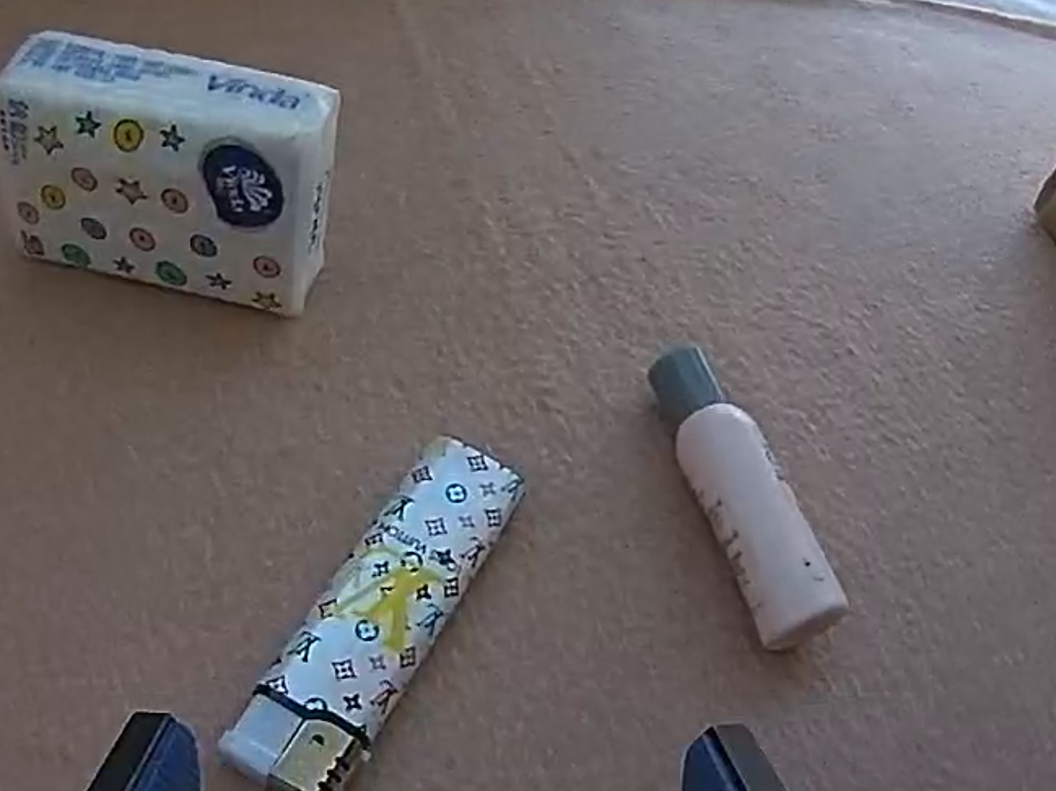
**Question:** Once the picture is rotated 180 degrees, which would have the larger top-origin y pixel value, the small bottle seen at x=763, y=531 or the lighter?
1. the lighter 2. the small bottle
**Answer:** 2.

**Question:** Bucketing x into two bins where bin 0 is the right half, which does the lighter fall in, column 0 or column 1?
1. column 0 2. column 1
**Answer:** 2.

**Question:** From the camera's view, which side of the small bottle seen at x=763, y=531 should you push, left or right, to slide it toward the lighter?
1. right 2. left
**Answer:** 1.

